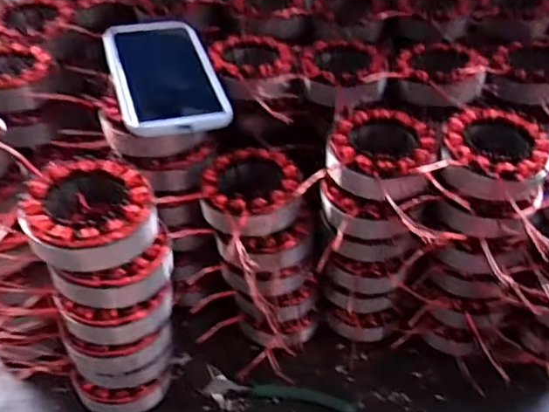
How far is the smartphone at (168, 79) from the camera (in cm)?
47.9
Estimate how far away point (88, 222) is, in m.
0.372
